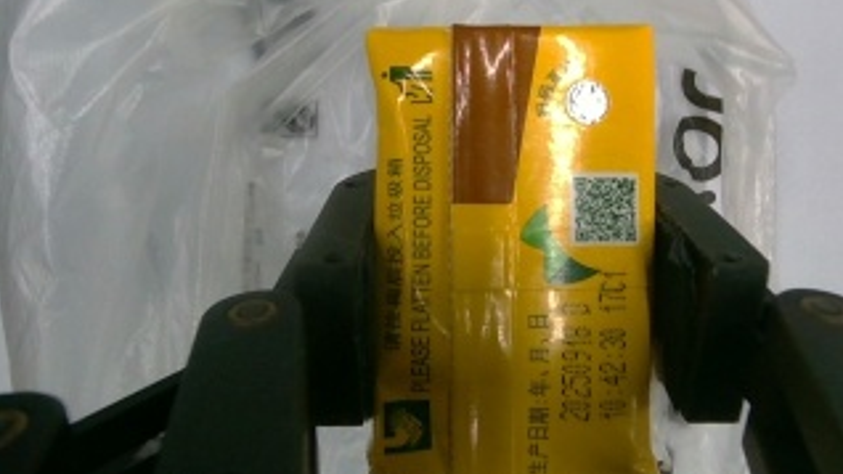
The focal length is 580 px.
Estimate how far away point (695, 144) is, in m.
0.233
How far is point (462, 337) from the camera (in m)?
0.073
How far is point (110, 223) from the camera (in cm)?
17.1
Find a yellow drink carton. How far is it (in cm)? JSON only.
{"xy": [510, 263], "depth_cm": 7.3}
